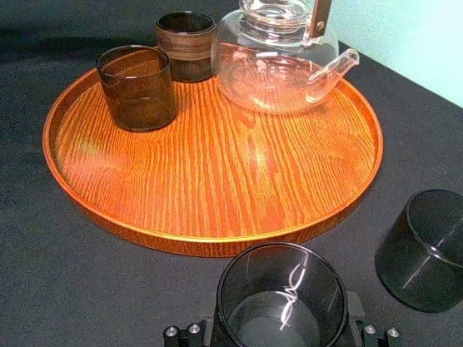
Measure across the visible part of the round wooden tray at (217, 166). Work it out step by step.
Physical span ≈ 28.2 cm
Edges: (47, 159), (377, 172)
Span in the image = √((377 - 47)² + (172 - 159)²) = 330 px
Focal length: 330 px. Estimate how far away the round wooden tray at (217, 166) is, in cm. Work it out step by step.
Depth = focal length × physical span / span in the image = 330 × 28.2 / 330 = 28.2 cm
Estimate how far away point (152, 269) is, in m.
0.230
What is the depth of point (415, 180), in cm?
31.5
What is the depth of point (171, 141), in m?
0.321
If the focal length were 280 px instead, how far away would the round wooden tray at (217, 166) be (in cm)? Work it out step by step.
Depth = focal length × physical span / span in the image = 280 × 28.2 / 330 = 23.9 cm
